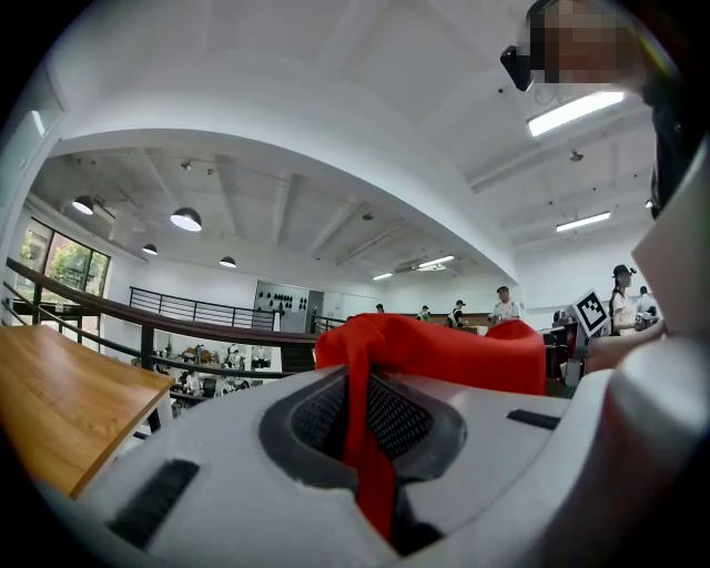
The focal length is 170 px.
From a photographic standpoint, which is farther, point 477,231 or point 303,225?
point 303,225

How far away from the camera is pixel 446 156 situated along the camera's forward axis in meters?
2.294

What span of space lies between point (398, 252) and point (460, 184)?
372.9 cm

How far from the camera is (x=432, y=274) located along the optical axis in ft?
21.790

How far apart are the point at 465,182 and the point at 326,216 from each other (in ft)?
11.771

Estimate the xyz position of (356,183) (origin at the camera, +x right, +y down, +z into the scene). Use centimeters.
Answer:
(0.6, -83.6, 128.6)

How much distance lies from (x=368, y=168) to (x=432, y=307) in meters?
6.138

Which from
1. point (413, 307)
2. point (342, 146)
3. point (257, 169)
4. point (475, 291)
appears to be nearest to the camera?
point (342, 146)

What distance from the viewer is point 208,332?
2.211 ft

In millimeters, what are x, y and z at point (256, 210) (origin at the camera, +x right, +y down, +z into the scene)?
(-2927, -2146, 4292)

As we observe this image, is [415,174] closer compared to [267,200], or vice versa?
[415,174]

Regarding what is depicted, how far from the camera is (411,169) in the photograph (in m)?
1.675

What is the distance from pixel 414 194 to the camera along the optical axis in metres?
1.582

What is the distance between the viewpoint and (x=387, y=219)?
438.6 centimetres

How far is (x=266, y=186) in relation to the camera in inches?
134.02

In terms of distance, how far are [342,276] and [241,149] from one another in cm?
700.3

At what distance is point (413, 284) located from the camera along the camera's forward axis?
7.167 meters
